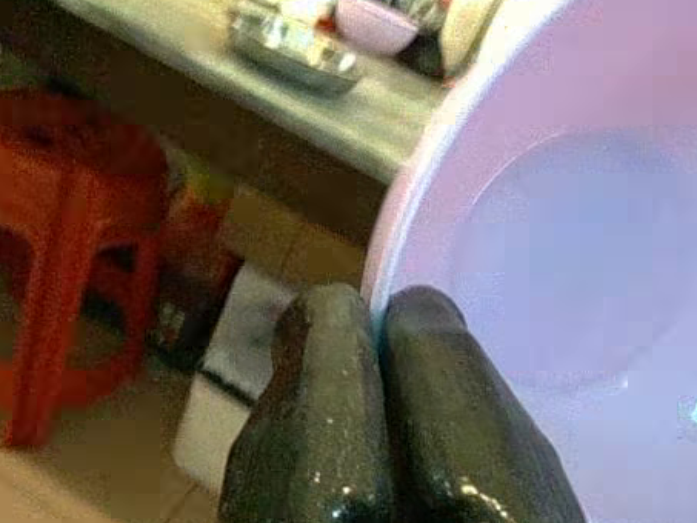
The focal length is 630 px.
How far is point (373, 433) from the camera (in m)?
0.063
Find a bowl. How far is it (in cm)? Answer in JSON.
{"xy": [377, 28], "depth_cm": 94.2}
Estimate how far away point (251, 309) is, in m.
1.098
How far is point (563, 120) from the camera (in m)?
0.120
